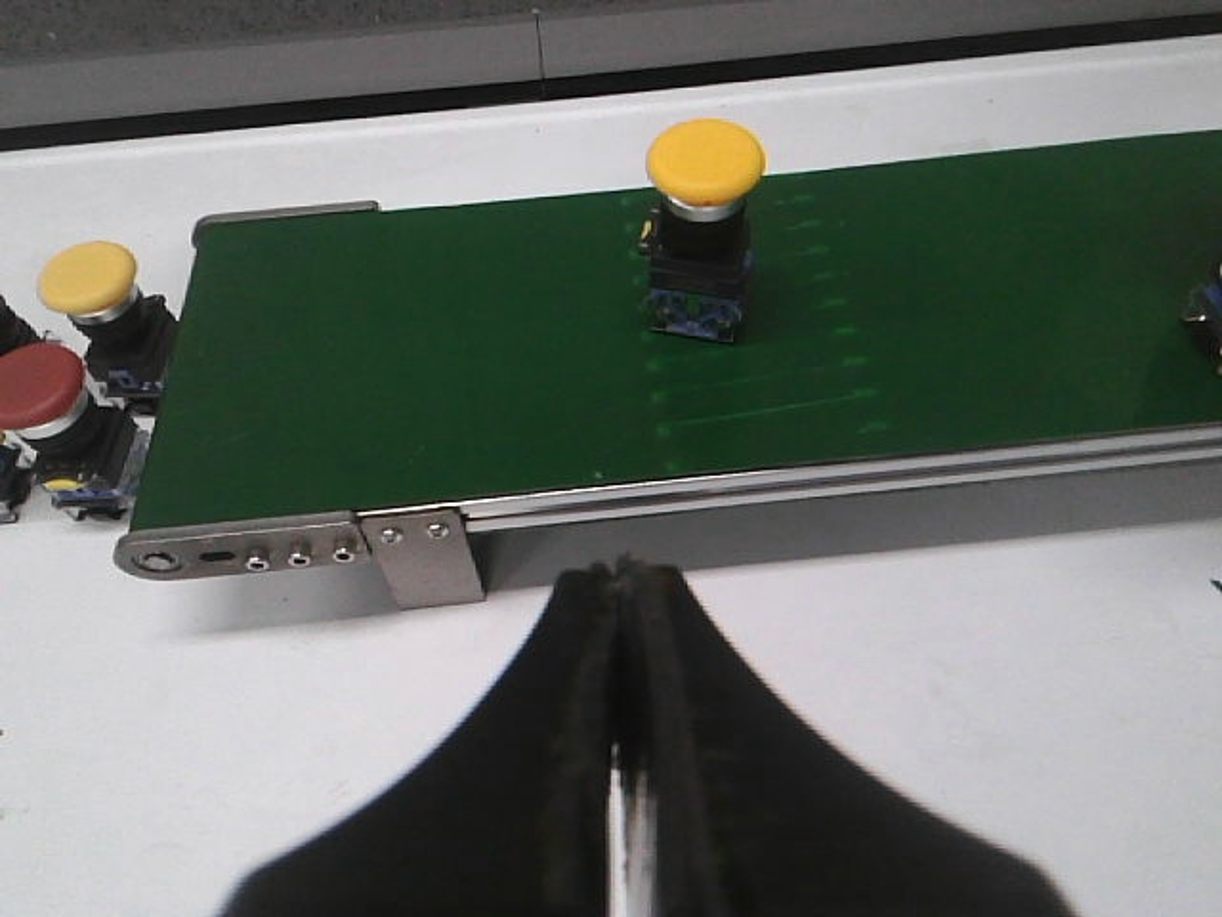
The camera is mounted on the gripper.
If this photo were printed across a two-page spread, which page would the red button near [41, 373] be on, right or left? Answer in JSON.
=> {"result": "left"}
A person faces the camera. To push the red button near [41, 373] toward the yellow button near [707, 163], which way should they slide it, their left or right? Answer in JSON.
=> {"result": "left"}
